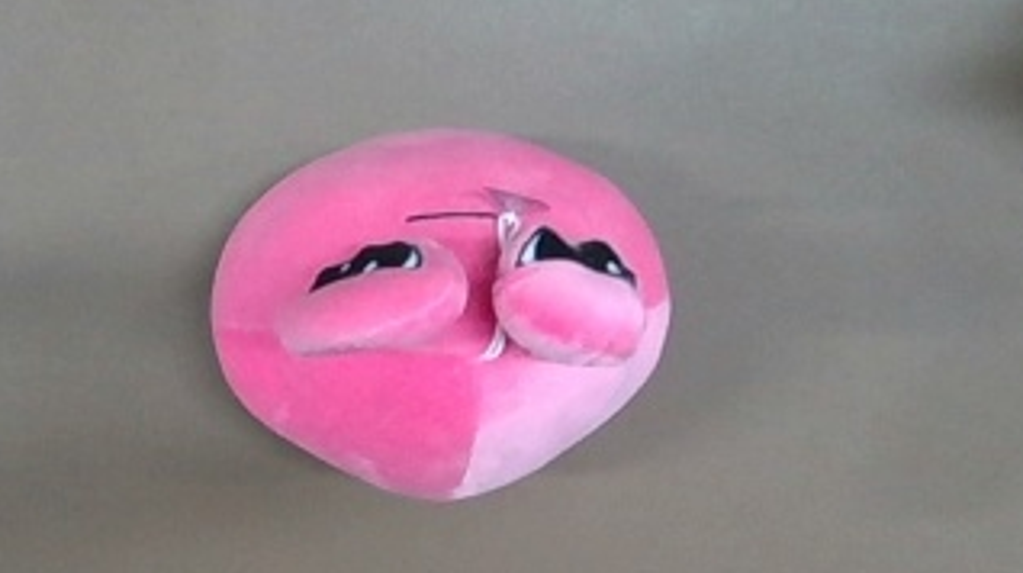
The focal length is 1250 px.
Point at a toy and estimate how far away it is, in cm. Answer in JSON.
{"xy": [442, 313], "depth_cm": 41.2}
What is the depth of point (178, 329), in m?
0.603
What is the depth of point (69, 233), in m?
0.596
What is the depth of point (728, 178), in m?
0.578
